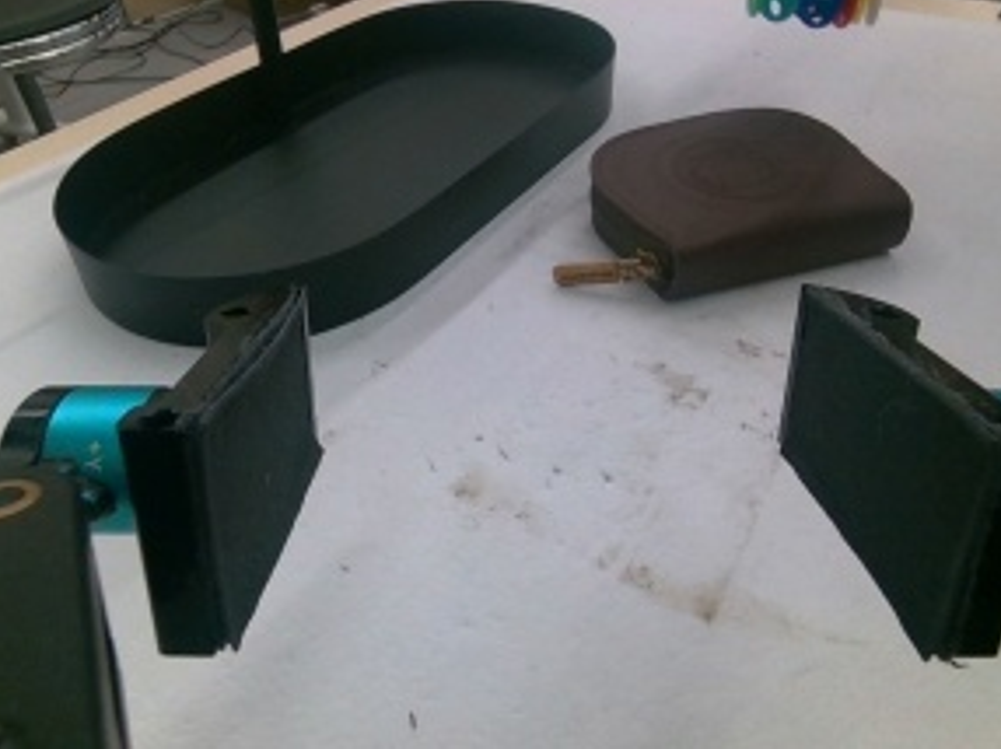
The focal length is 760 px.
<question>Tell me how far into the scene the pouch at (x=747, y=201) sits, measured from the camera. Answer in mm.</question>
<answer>275 mm.</answer>
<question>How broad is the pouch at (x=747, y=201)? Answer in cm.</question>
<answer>11.0 cm.</answer>
